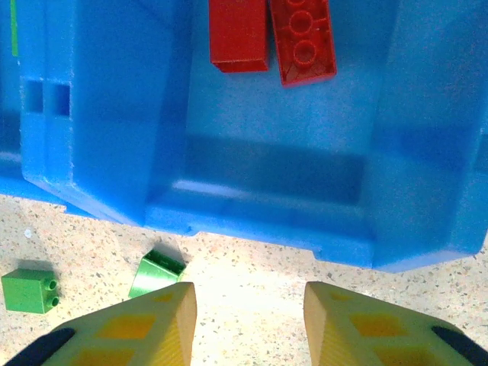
Between the green lego at (158, 271) and the small green brick at (29, 289), the one farther from the gripper's fingertips is the small green brick.
Sliding the blue tray at (358, 168) over to the green lego at (158, 271) would move it in the image in this vertical direction: down.
direction to move the small green brick at (29, 289) to reach the small red plastic brick at (302, 26), left or right: right
Moving the blue tray at (358, 168) over to the green lego at (158, 271) requires a horizontal shift in the frame to the left.
